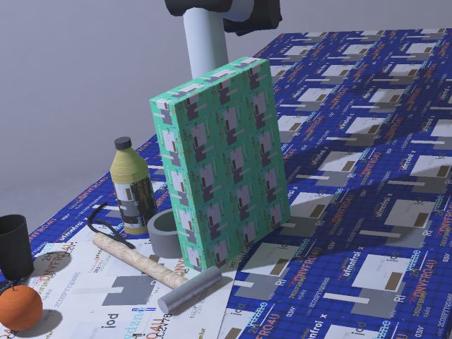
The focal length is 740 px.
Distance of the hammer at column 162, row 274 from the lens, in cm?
119
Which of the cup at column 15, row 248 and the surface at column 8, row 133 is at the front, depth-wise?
cup at column 15, row 248
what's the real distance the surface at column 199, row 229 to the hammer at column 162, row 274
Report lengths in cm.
10
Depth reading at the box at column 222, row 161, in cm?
118
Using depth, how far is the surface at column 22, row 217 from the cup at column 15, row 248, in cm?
6
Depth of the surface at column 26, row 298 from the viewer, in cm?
113
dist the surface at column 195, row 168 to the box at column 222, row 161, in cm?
6
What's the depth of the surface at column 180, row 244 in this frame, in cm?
123
